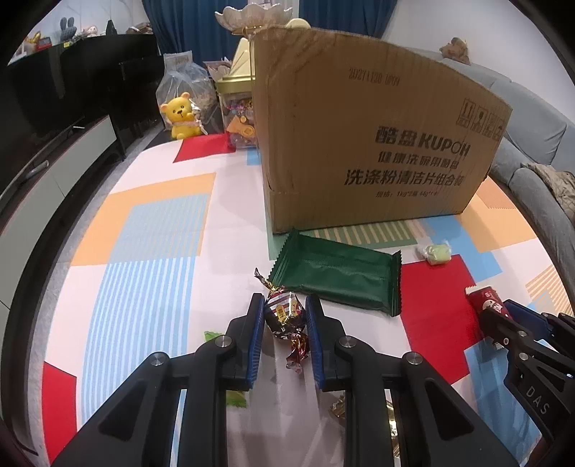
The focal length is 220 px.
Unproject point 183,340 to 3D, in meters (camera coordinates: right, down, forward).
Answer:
(-0.067, 0.064, 0.125)

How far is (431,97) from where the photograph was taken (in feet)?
0.312

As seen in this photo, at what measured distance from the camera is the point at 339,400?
0.100 m

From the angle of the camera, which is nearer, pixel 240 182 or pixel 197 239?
pixel 197 239

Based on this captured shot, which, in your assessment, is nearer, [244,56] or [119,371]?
[119,371]

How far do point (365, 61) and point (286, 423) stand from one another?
0.658 feet

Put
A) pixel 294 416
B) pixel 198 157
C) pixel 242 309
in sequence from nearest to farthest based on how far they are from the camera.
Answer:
pixel 294 416 → pixel 242 309 → pixel 198 157

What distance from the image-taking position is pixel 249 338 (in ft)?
0.266

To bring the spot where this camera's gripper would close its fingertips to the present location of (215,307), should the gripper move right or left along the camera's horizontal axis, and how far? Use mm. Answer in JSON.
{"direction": "left", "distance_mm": 48}

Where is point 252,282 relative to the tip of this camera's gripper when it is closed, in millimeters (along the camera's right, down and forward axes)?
(-23, -7, 25)

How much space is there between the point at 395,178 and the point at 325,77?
9.6 centimetres

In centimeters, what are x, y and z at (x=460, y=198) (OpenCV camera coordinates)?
(19.0, -5.0, 18.0)

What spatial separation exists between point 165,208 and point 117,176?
135.7 centimetres

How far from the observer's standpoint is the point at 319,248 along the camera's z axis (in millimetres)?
163

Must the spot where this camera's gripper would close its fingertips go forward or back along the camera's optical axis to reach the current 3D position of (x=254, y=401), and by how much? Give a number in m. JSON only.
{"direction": "back", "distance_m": 0.028}

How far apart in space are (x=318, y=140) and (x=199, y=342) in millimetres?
145

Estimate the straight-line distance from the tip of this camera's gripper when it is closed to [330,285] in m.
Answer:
0.033

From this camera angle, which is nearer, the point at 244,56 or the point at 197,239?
the point at 197,239

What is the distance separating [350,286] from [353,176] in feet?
0.249

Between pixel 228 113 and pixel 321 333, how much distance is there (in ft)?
0.940

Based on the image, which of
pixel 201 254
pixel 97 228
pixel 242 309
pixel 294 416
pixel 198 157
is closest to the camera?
pixel 294 416

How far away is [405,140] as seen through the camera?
123 millimetres

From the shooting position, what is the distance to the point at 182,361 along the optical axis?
2.73 inches

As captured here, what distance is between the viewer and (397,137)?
4.73 inches

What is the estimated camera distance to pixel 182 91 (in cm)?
32.5

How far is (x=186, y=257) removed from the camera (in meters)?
0.170

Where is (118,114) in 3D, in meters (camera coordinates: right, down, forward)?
(-1.237, -0.964, 1.066)
